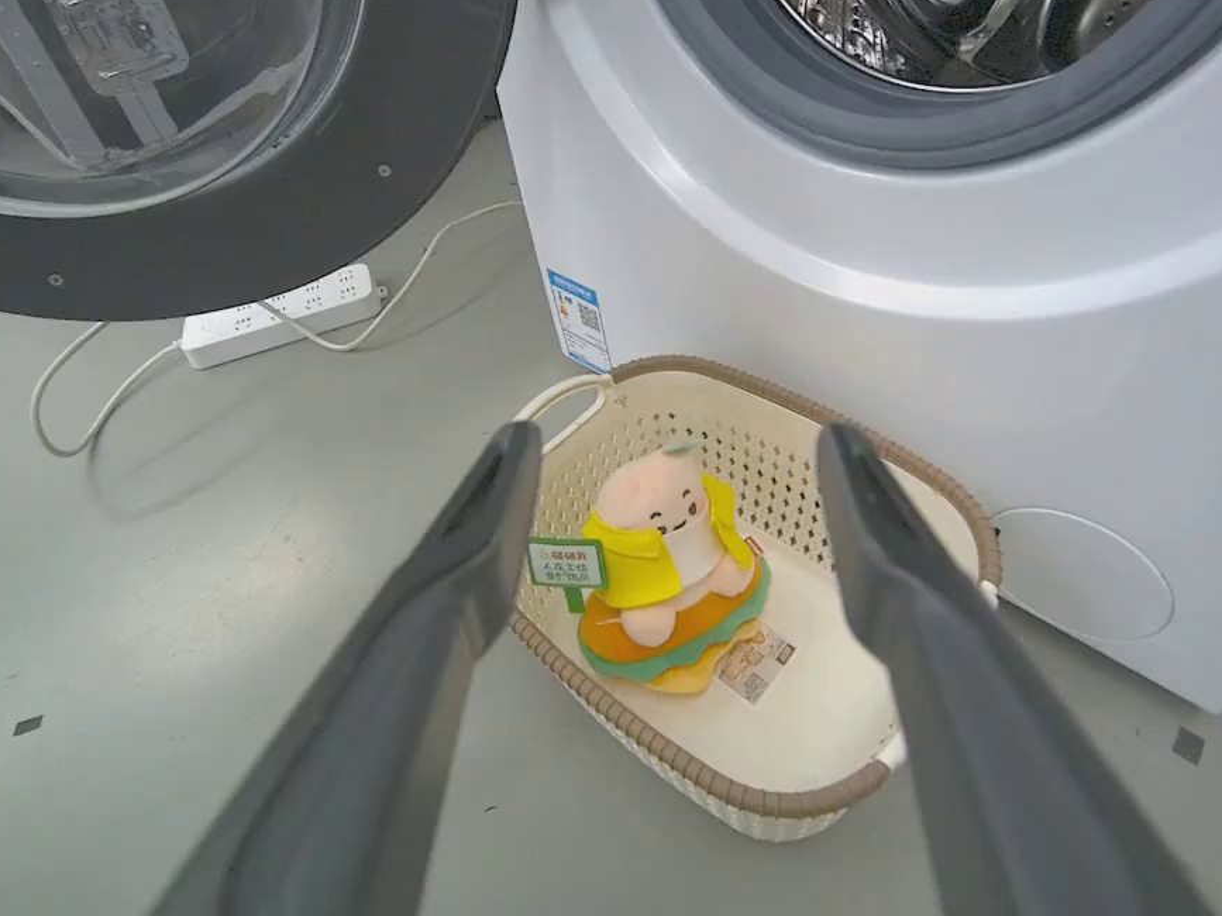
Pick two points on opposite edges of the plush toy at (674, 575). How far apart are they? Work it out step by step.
True span ≈ 16.9 cm
Edge pixels: (671, 692), (679, 444)
Span in the image = √((679 - 671)² + (692 - 444)²) = 248 px
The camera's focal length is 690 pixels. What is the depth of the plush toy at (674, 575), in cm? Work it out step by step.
Distance from the camera = focal length × true span / span in the image = 690 × 16.9 / 248 = 47.0 cm
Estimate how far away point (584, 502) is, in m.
0.522
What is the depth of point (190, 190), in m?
0.412
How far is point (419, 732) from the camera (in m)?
0.066
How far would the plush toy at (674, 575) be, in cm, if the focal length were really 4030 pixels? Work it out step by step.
Distance from the camera = focal length × true span / span in the image = 4030 × 16.9 / 248 = 274.6 cm
